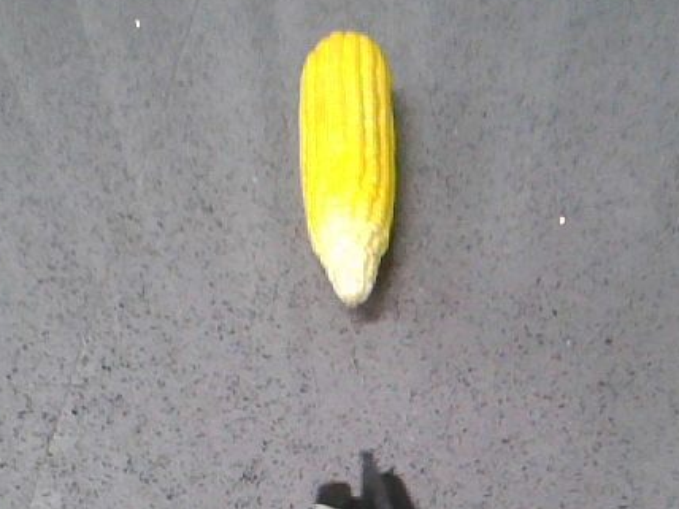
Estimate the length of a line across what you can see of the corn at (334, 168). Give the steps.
Physical span ≈ 4.6 cm
Opposite edges: (300, 168), (394, 168)
Apparent span = 394 - 300 = 94 px
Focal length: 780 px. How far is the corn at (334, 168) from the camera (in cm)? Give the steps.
Distance from the camera = focal length * physical span / apparent span = 780 * 4.6 / 94 = 38.2 cm
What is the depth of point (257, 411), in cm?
33.1
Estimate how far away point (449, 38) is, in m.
0.516
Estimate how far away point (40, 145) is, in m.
0.451
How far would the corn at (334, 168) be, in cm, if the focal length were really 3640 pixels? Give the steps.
Distance from the camera = focal length * physical span / apparent span = 3640 * 4.6 / 94 = 178.1 cm
